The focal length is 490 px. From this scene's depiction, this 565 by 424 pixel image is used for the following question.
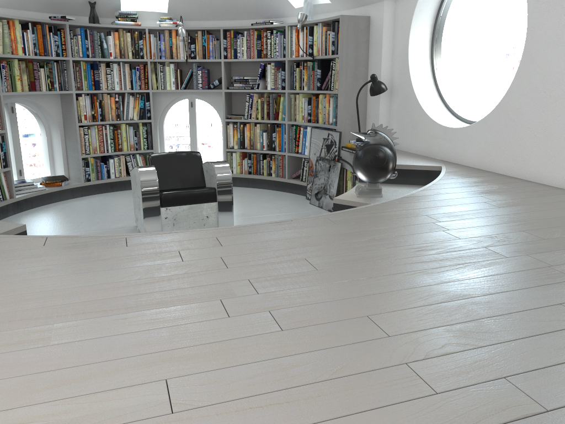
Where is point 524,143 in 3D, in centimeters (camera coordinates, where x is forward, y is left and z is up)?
(352, -174, 39)

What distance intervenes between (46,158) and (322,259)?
1534cm

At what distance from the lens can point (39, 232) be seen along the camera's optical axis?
463 centimetres

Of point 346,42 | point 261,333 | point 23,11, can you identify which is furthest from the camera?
point 23,11

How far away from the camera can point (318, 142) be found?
221 inches

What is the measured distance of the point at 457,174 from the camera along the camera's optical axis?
12.2ft

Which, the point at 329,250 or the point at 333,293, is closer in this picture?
the point at 333,293

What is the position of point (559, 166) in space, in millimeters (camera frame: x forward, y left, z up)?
(3254, -1845, 205)

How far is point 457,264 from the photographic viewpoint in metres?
1.92

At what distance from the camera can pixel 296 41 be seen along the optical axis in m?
5.77

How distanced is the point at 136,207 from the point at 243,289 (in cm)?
318

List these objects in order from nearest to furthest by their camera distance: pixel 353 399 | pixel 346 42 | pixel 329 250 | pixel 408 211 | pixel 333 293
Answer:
1. pixel 353 399
2. pixel 333 293
3. pixel 329 250
4. pixel 408 211
5. pixel 346 42

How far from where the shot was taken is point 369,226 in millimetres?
2419

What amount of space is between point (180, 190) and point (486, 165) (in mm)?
2604

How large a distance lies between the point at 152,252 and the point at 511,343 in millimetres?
1383

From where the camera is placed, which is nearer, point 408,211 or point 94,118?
point 408,211

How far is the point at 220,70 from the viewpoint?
21.6 feet

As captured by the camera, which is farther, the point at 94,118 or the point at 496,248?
the point at 94,118

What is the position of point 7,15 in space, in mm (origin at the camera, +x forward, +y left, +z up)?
(5004, 2814, 1862)

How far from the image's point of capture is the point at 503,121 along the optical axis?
3694 millimetres

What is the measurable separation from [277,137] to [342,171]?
1.22 m

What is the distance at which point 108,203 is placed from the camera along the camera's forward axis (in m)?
5.70

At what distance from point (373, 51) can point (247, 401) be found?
15.2ft
